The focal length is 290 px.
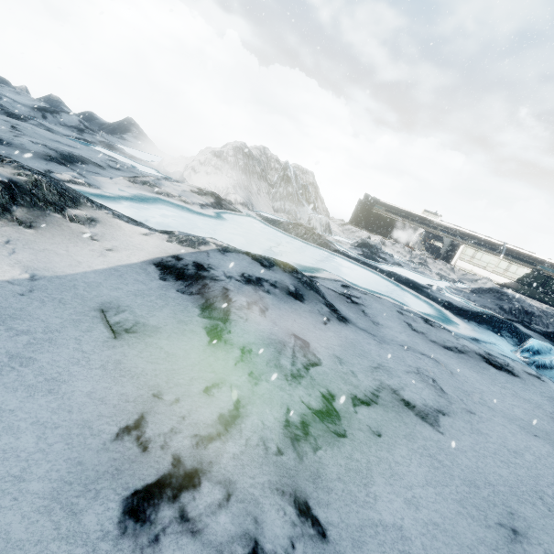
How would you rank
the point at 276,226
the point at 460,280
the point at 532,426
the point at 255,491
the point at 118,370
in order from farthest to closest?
the point at 460,280 → the point at 276,226 → the point at 532,426 → the point at 118,370 → the point at 255,491

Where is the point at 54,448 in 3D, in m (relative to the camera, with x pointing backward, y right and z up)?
(-2.52, -1.94, -1.49)

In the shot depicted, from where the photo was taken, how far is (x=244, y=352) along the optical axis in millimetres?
4535

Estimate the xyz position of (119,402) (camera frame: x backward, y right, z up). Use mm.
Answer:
(-3156, -1710, -1362)

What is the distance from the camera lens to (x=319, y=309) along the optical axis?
24.2 ft

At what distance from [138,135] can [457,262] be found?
51.2 m

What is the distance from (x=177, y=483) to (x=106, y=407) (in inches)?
45.3

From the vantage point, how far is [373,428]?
421 cm

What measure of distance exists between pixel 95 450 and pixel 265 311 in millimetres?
3705

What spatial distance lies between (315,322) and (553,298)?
127 feet

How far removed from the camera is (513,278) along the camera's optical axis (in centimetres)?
3366

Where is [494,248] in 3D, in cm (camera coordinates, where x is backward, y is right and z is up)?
(-3872, 2849, 371)

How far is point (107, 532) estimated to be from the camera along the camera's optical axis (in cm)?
207

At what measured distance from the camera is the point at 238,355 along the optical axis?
4412 mm

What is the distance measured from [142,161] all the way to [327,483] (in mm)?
31942

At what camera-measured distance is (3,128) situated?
14647mm

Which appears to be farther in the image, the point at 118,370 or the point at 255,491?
the point at 118,370

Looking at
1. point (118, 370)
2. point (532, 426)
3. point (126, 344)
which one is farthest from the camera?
point (532, 426)

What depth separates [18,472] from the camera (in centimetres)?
227

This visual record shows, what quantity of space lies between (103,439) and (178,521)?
1.05 m

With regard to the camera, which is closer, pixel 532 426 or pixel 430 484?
pixel 430 484

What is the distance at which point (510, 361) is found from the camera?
930cm

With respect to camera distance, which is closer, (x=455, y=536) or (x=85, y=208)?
(x=455, y=536)
